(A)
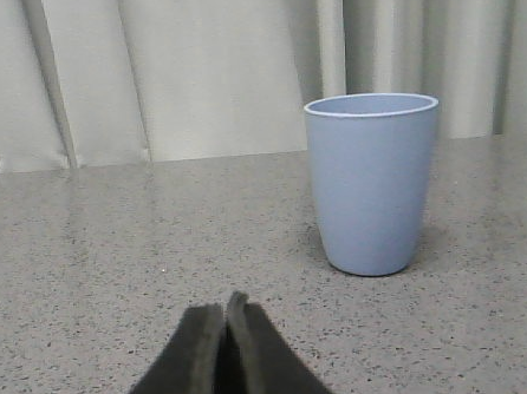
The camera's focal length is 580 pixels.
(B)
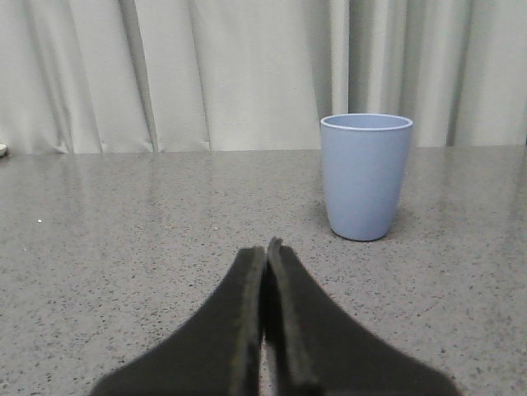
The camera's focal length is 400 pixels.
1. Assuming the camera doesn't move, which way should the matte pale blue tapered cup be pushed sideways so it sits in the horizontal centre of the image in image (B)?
Left
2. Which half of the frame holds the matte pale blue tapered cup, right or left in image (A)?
Right
